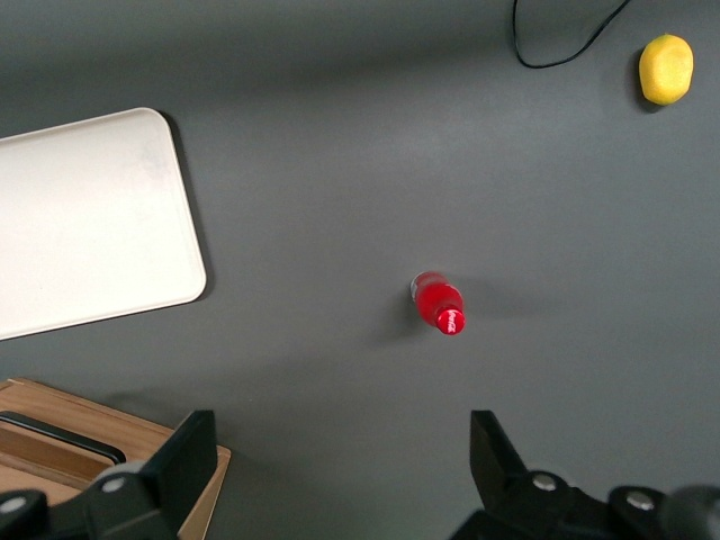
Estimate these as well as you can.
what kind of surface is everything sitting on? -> It's a plain, smooth grey surface.
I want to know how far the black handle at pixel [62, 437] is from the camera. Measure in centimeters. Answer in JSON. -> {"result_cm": 52.6}
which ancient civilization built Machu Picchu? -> Machu Picchu was built by the Inca in the 15th century.
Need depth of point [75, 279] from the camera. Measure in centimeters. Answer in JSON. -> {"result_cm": 60.9}
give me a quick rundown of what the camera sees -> A pale rectangular tray is on the left, a small red bottle stands near the middle, and a yellow lemon-like item is at the upper right with a black cable nearby. At the lower left there's part of a wooden box with a black handle. Black gripper parts show along the bottom edge.
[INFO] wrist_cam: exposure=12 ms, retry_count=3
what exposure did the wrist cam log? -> 12 ms
